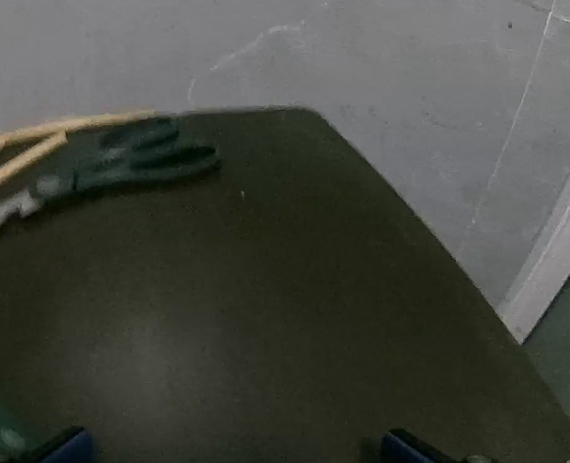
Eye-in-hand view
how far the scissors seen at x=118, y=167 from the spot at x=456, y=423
9.1 in

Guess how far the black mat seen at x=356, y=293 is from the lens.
8.7 in

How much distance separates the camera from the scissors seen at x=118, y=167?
10.7 in

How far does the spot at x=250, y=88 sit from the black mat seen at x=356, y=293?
8.1 in

